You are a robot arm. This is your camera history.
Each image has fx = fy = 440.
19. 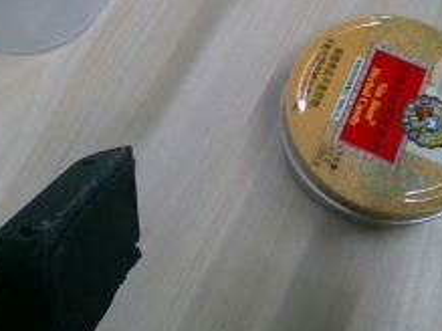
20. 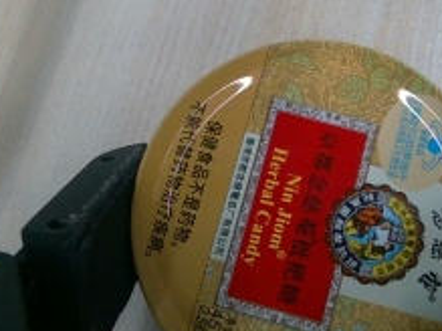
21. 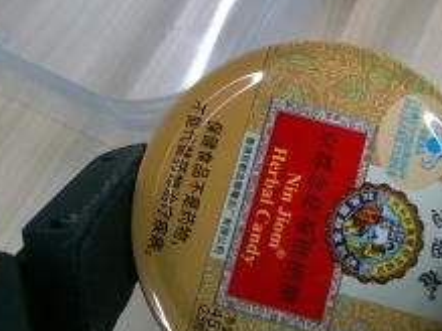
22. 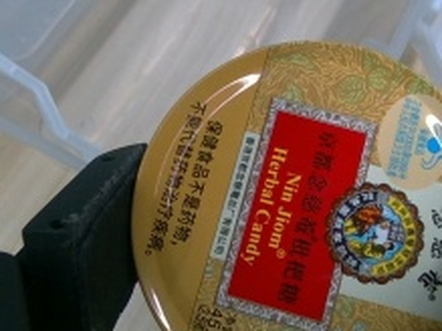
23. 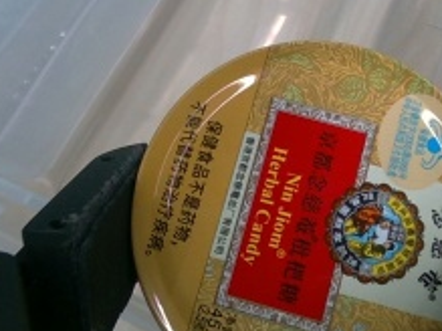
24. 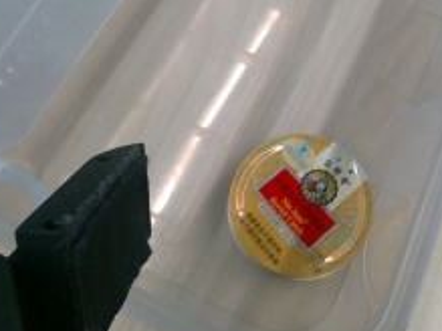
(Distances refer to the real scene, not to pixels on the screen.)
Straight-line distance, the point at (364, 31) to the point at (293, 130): 8.2 cm.
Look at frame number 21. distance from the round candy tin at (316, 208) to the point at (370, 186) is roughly 1.0 cm
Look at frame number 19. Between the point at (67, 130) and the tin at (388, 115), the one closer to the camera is the tin at (388, 115).
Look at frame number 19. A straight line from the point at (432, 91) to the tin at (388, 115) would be 1.8 cm long.
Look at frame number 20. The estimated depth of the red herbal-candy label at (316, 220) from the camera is 7.1 cm.
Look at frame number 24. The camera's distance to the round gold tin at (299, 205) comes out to 20.5 cm.
